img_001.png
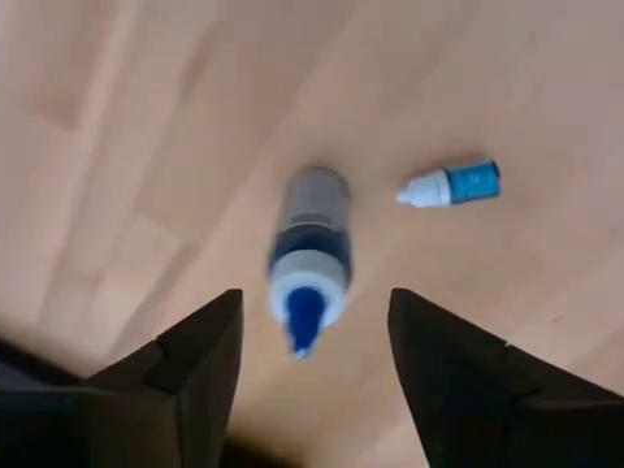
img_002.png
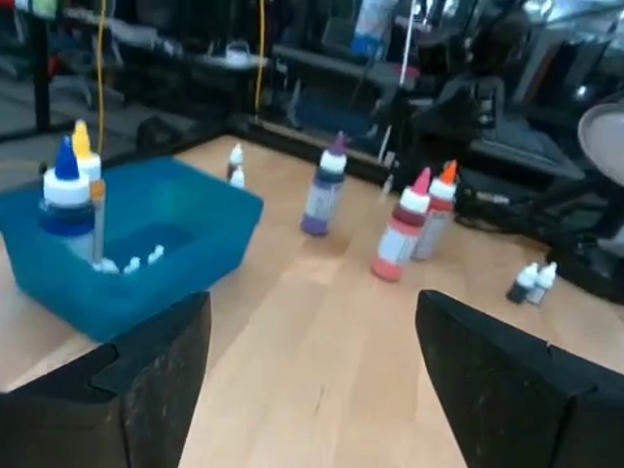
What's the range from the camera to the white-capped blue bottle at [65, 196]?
approximately 25.8 cm
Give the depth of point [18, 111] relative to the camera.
approximately 301.1 cm
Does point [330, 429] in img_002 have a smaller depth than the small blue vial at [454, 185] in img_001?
no
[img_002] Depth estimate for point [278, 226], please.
approximately 50.6 cm
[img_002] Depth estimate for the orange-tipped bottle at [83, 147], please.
approximately 28.3 cm
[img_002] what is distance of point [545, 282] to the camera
approximately 49.8 cm
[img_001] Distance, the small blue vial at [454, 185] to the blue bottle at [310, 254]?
approximately 9.9 cm
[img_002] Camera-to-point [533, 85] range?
approximately 337.8 cm
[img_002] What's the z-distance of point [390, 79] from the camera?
approximately 102.7 cm
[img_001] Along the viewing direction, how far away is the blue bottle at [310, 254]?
approximately 14.8 cm
